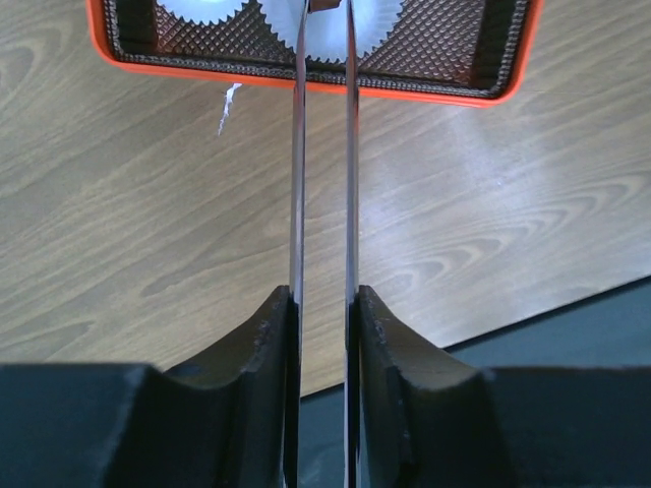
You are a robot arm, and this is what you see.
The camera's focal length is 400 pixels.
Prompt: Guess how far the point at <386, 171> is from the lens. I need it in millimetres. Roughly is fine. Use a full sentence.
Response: The distance from the camera to the point at <386, 171> comes out to 258 mm.

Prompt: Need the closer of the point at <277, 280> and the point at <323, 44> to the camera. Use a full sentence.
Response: Between the point at <277, 280> and the point at <323, 44>, the one that comes first in depth is the point at <323, 44>.

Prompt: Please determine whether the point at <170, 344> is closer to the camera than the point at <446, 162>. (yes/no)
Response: No.

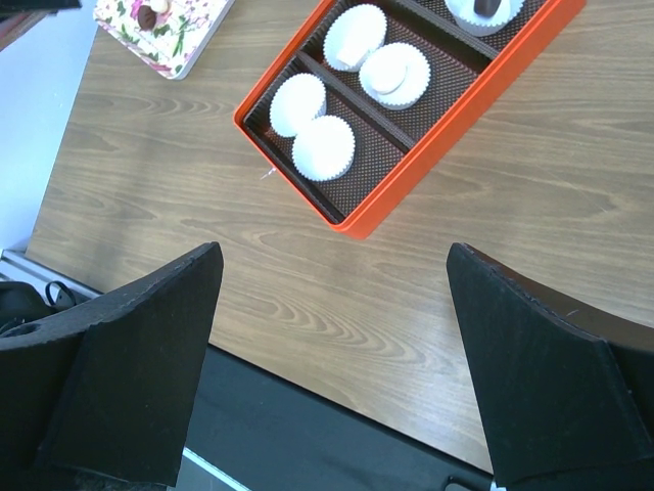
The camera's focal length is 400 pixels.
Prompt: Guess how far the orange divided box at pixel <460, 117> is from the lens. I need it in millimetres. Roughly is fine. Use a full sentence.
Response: The distance from the camera to the orange divided box at pixel <460, 117> comes out to 360 mm.

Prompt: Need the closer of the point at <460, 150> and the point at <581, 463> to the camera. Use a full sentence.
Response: Between the point at <460, 150> and the point at <581, 463>, the one that comes first in depth is the point at <581, 463>.

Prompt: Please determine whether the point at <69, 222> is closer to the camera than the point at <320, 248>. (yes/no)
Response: No.

